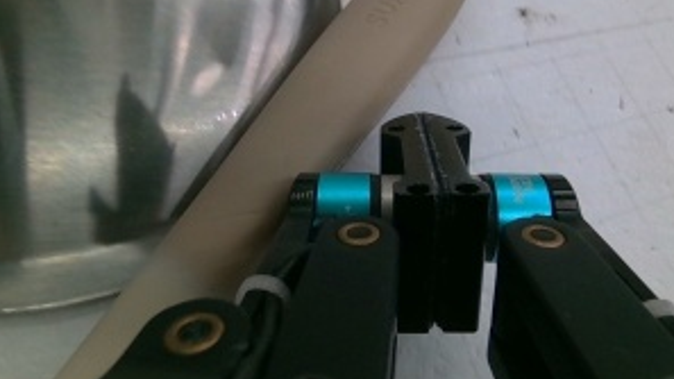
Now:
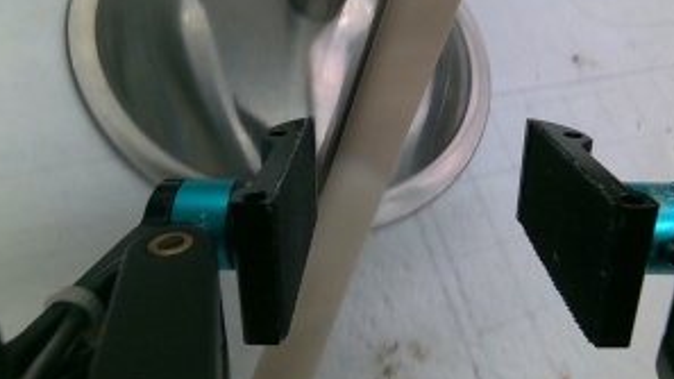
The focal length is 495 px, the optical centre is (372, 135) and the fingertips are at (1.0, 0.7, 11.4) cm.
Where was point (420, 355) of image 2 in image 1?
out of view
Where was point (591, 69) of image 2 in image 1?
[548, 26]
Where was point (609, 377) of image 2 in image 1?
out of view
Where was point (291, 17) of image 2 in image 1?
out of view
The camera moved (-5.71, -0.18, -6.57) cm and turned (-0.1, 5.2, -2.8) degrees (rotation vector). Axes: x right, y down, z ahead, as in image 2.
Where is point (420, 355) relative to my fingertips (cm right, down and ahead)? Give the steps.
Same point in image 1: out of view, so can't triangulate
Depth ≈ 14.2 cm
Right of the camera = (x − centre x) × depth / focal length = (420 − 372) × 14.2 / 495 = 1.4 cm
Down from the camera = (y − centre y) × depth / focal length = (355 − 135) × 14.2 / 495 = 6.3 cm
Offset = (right, down, depth) − fingertips = (1.4, 6.3, 14.2) − (1.0, 0.7, 11.4) = (0.4, 5.6, 2.8) cm
Would the fingertips close on that exact spot? no
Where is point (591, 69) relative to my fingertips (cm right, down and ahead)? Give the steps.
Same point in image 1: (548, 26)
Lens distortion: small
Without the rotation = (548, 26) rotated by (0.1, -5.2, 2.8) degrees = (504, 36)
Disparity in x = 504 − 591 = -87 px
Pixels from centre = 504 − 372 = 132 px
Depth = (focal length × move right − pixels from centre × move ahead) / disparity = (495 × (-5.71) − 132 × (-6.57)) / (-87) = (-2826.45 − (-867.24)) / (-87) = -1959.21 / (-87) = 22.5 cm
Right of the camera = (x − centre x) × depth / focal length = (591 − 372) × 22.5 / 495 = 10.0 cm
Down from the camera = (y − centre y) × depth / focal length = (69 − 135) × 22.5 / 495 = -3.0 cm
Offset = (right, down, depth) − fingertips = (10.0, -3.0, 22.5) − (1.0, 0.7, 11.4) = (9.0, -3.7, 11.1) cm
Would the fingertips close on that exact spot? no
